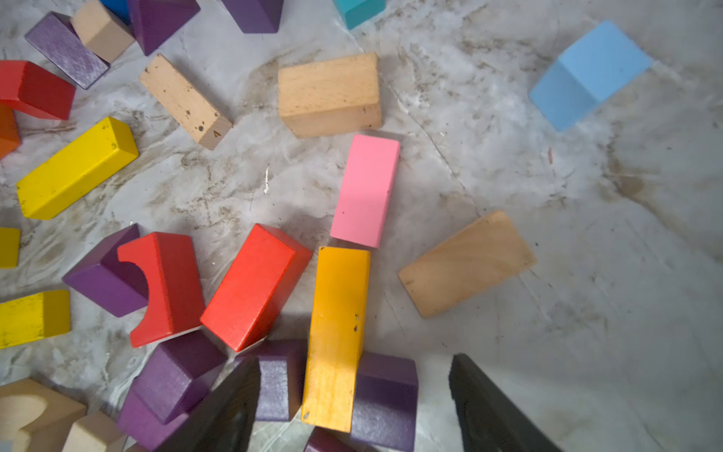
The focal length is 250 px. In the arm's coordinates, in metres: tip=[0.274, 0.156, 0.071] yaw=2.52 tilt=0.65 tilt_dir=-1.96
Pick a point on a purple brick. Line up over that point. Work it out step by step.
Purple brick: at (385, 391)
Where the gripper would land: (375, 332)
Error right in the image ~ 0.008 m
Error up in the image ~ -0.019 m
Image right, in the arm's axes = (cos(yaw), sin(yaw)) = (cos(2.52), sin(2.52)) = (-0.813, 0.582)
Image up, in the arm's axes = (-sin(yaw), cos(yaw)) = (-0.582, -0.813)
Move = error right * image right + error up * image up = 0.008 * (-0.813, 0.582) + (-0.019) * (-0.582, -0.813) = (0.005, 0.020) m
Goal = tip + move = (0.274, 0.156) + (0.005, 0.020) = (0.279, 0.176) m
Length of the move = sqrt(0.005**2 + 0.020**2) = 0.021 m
Lined up already (within 0.02 m)? 0.021 >= 0.02, so no
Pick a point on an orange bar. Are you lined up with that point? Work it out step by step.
Orange bar: at (339, 332)
Where the gripper would land: (375, 332)
Error right in the image ~ -0.018 m
Error up in the image ~ 0.002 m
Image right, in the arm's axes = (cos(yaw), sin(yaw)) = (cos(2.52), sin(2.52)) = (-0.813, 0.582)
Image up, in the arm's axes = (-sin(yaw), cos(yaw)) = (-0.582, -0.813)
Move = error right * image right + error up * image up = -0.018 * (-0.813, 0.582) + 0.002 * (-0.582, -0.813) = (0.013, -0.012) m
Goal = tip + move = (0.274, 0.156) + (0.013, -0.012) = (0.287, 0.144) m
Length of the move = sqrt(0.013**2 + (-0.012)**2) = 0.018 m
Lined up (within 0.02 m)? 0.018 < 0.02, so yes
